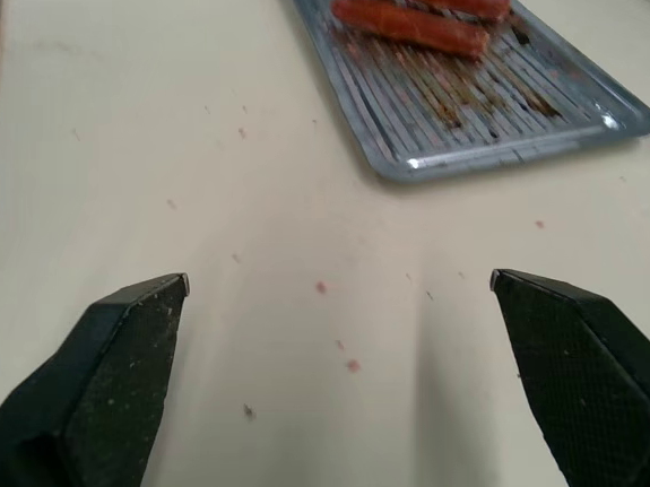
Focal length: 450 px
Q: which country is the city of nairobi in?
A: kenya
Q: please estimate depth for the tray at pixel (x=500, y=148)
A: 200mm.
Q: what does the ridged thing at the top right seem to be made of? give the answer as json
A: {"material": "metal"}
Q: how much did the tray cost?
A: can't tell from the photo
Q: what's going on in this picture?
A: a robot gripper's two dark jaws are over a pale, speckled surface, with a stained, ridged grey tray holding reddish sausage-like things near the top right.
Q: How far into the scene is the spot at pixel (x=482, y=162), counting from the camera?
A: 192mm.
